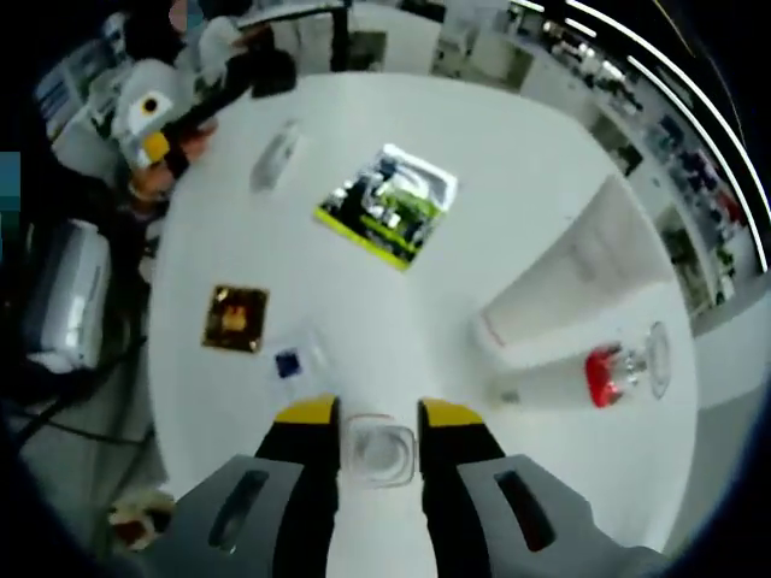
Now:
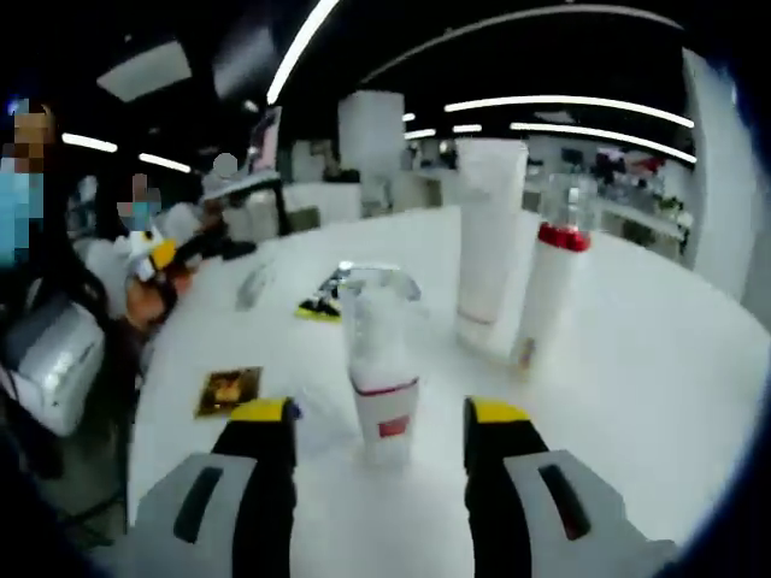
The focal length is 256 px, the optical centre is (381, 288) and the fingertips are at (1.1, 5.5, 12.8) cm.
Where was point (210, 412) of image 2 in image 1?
[218, 345]
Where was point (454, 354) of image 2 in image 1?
[457, 348]
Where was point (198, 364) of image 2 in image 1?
[204, 271]
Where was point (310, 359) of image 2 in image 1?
[319, 294]
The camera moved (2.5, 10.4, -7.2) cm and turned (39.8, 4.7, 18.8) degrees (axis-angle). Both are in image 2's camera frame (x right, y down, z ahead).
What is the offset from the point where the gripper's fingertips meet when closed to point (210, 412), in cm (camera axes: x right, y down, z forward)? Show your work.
In image 1: (218, 345)
Lens distortion: noticeable, but triangulation still works here
With the camera's turn undone = (218, 345) rotated by (-39.8, -4.7, -18.8) degrees = (134, 772)
Disparity in y = 772 − 412 = 360 px
Pixels from centre = 772 − 288 = 484 px
Depth = (focal length × move down − pixels from centre × move ahead) / disparity = (256 × 10.4 − 484 × (-7.2)) / 360 = (2662.4 − (-3484.8)) / 360 = 6147.2 / 360 = 17.1 cm
Right of the camera ≈ -15.4 cm
Down from the camera ≈ 11.1 cm
Offset = (right, down, depth) − fingertips = (-15.4, 11.1, 17.1) − (1.1, 5.5, 12.8) = (-16.5, 5.6, 4.3) cm
Is that point where the fingertips would close? no
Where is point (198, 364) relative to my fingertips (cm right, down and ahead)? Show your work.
In image 1: (204, 271)
Lens distortion: noticeable, but triangulation still works here
With the camera's turn undone = (204, 271) rotated by (-39.8, -4.7, -18.8) degrees = (140, 580)
Disparity in y = 580 − 364 = 216 px
Pixels from centre = 580 − 288 = 292 px
Depth = (focal length × move down − pixels from centre × move ahead) / disparity = (256 × 10.4 − 292 × (-7.2)) / 216 = (2662.4 − (-2102.4)) / 216 = 4764.8 / 216 = 22.1 cm
Right of the camera ≈ -20.4 cm
Down from the camera ≈ 8.4 cm
Offset = (right, down, depth) − fingertips = (-20.4, 8.4, 22.1) − (1.1, 5.5, 12.8) = (-21.5, 2.9, 9.3) cm
Is that point where the fingertips would close? no
